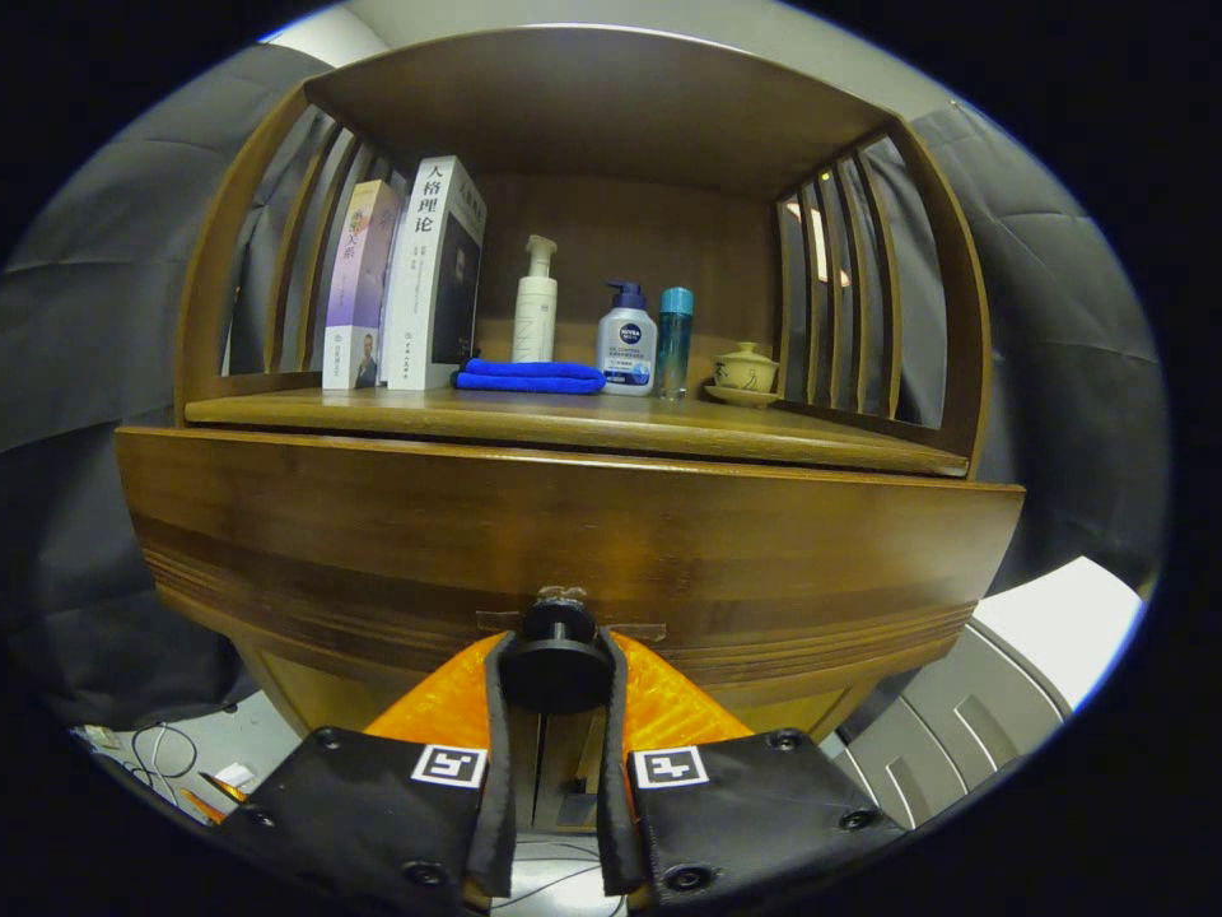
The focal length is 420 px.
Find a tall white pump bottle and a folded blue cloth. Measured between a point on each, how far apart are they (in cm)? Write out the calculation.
Tall white pump bottle: at (536, 303), depth ≈ 40.4 cm
Folded blue cloth: at (530, 372), depth ≈ 36.4 cm
Gap in the image plane ≈ 10.1 cm
Depth gap = 40.4 − 36.4 = 4.0 cm
Distance = √(gap in the image plane² + depth gap²) = √(10.1² + 4.0²) = 10.9 cm
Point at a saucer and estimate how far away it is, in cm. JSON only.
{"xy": [741, 398], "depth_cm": 42.4}
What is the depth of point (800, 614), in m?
0.160
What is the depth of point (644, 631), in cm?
16.0
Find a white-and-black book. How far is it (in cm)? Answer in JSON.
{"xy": [437, 274], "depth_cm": 31.1}
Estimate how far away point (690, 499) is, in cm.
14.6
